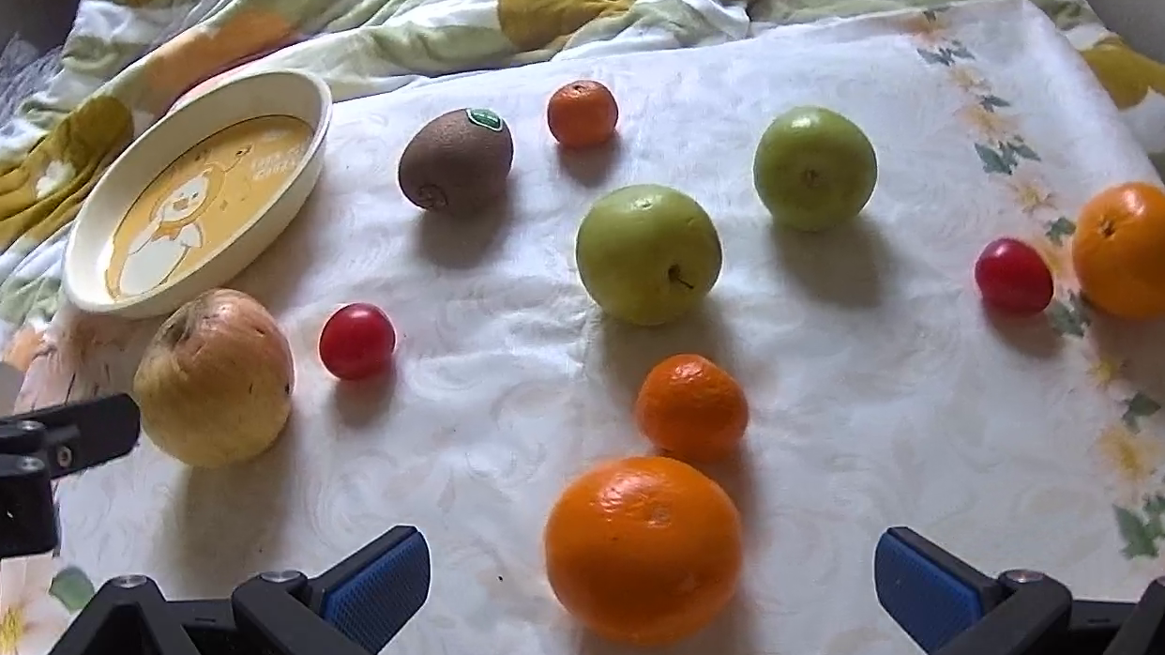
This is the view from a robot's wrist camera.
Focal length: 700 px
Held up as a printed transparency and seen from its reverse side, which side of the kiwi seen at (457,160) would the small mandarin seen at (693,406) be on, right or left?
left

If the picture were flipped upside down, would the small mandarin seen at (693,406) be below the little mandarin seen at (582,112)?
no

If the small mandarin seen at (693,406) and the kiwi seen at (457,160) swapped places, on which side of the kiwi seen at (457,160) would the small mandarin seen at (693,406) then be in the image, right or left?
left

